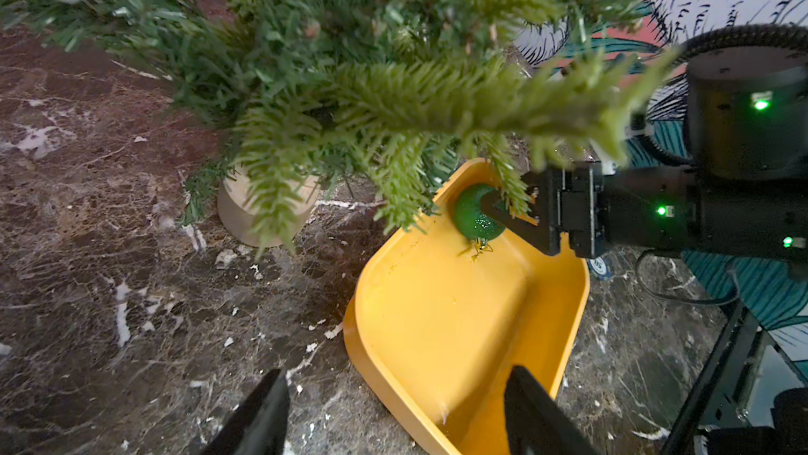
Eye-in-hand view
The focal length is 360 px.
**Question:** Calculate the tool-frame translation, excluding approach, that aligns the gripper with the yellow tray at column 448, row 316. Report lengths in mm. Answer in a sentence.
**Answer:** Move 50 mm to the right and 168 mm down.

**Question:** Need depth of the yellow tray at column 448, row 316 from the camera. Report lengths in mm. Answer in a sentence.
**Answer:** It's 334 mm away.

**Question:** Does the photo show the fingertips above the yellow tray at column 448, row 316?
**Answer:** No.

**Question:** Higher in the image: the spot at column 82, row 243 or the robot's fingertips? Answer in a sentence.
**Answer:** In the image, the spot at column 82, row 243 appears higher than the robot's fingertips.

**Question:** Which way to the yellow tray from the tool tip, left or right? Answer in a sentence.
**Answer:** The answer is right.

